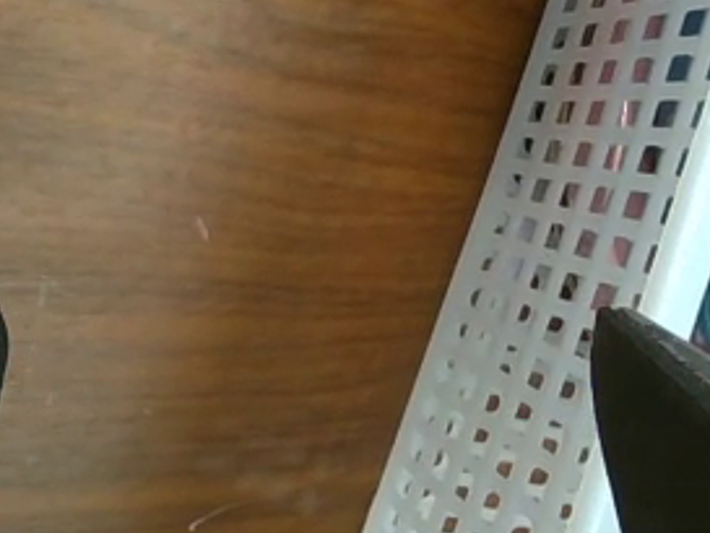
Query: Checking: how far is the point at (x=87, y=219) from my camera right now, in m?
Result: Roughly 0.23 m.
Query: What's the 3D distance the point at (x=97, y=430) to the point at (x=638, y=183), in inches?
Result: Roughly 5 in.
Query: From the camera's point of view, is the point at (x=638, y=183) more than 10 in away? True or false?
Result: False.
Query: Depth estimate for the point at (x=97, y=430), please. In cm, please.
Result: Roughly 24 cm.
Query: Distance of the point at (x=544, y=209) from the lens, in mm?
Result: Roughly 250 mm.
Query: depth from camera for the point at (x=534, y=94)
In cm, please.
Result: Roughly 27 cm.
